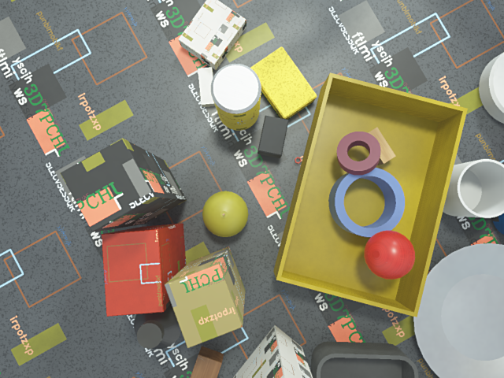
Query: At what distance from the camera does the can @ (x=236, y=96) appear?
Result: About 50.8 cm.
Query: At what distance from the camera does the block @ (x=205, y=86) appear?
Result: About 61.6 cm.
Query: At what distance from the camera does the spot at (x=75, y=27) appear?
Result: About 63.6 cm.
